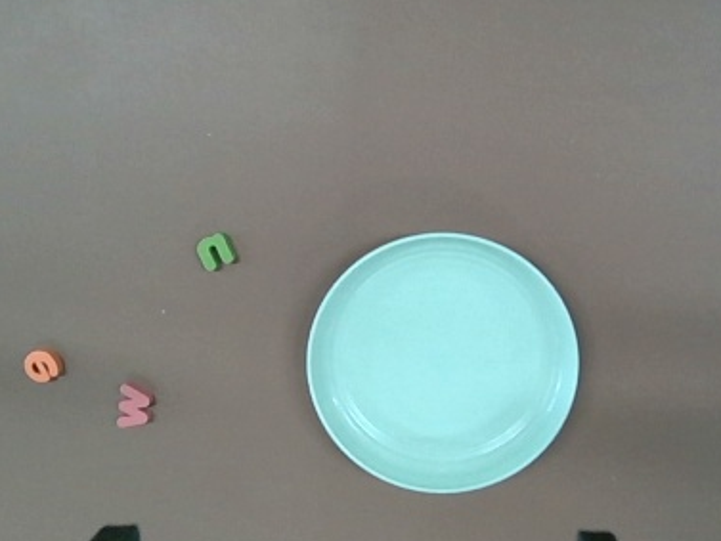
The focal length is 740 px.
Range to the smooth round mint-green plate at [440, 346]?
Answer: About 0.558 metres.
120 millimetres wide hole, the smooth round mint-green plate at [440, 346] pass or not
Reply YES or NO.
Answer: NO.
